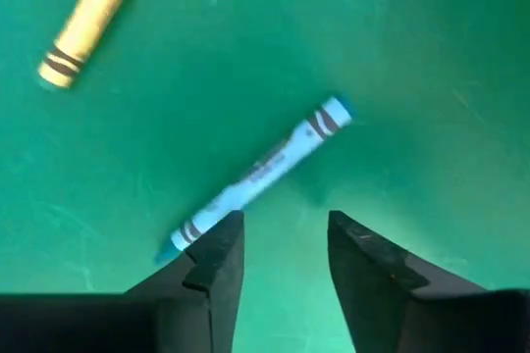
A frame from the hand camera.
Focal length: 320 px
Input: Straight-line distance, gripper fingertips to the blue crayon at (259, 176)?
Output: roughly 0.021 m
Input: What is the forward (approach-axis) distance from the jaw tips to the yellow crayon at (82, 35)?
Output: roughly 0.011 m
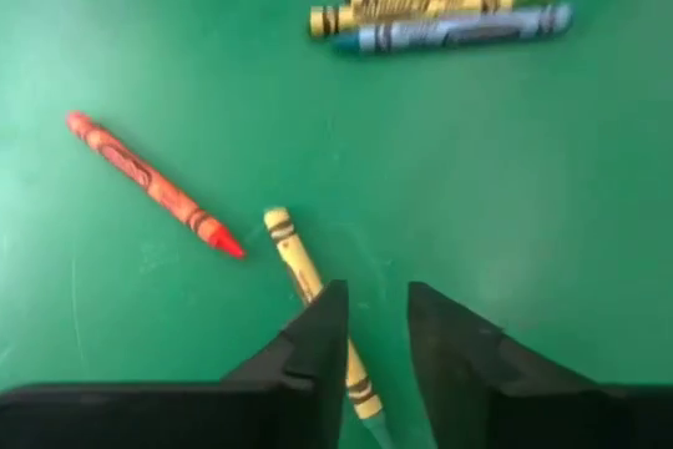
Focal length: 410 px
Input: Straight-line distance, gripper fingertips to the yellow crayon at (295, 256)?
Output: roughly 0.044 m
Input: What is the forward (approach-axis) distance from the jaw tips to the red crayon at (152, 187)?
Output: roughly 0.052 m
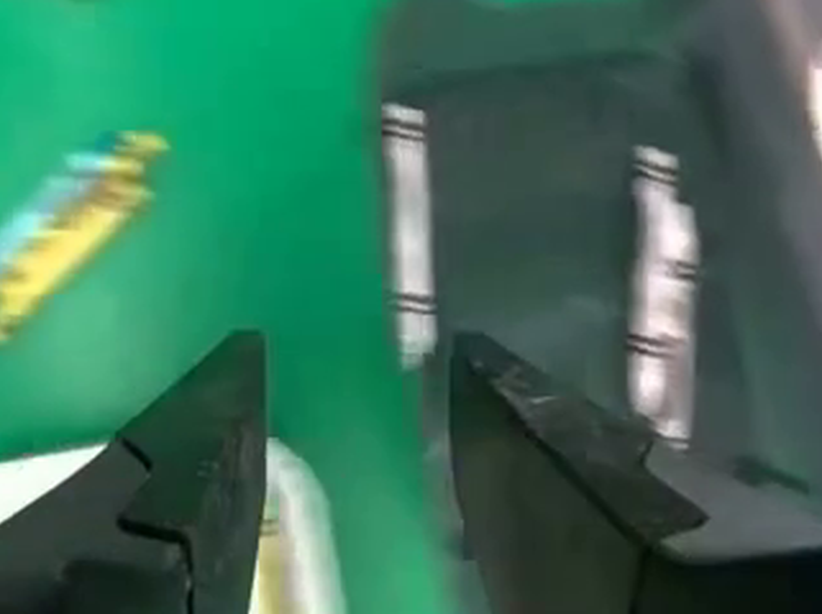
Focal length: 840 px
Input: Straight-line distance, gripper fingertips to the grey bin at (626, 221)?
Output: roughly 0.217 m
